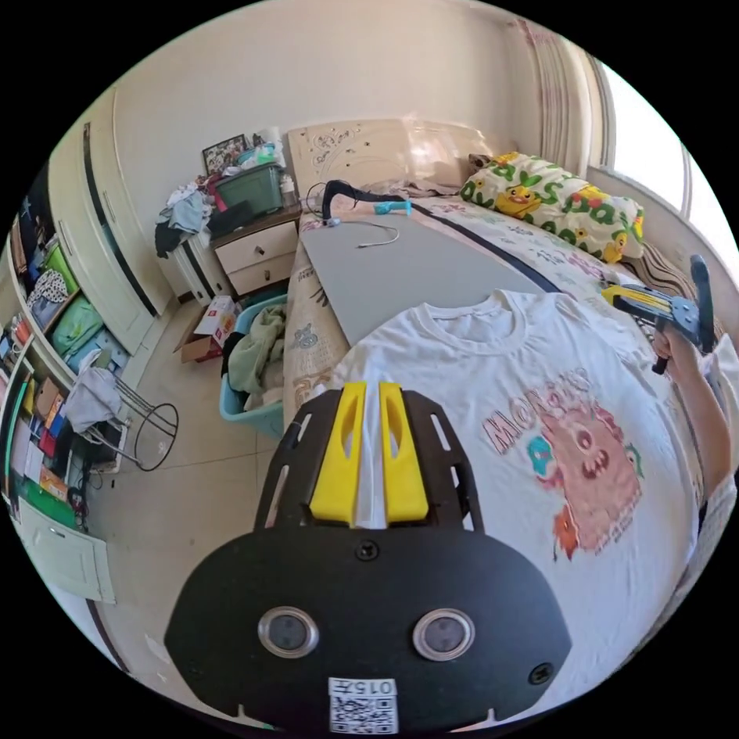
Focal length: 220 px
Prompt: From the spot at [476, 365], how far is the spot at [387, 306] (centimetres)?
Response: Approx. 21.0cm.

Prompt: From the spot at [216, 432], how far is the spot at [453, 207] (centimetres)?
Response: Approx. 176.9cm.

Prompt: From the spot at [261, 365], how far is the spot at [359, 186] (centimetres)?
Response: Approx. 166.0cm.

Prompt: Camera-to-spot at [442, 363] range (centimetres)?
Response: Approx. 31.5cm.

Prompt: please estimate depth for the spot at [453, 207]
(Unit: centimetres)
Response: Approx. 104.3cm.

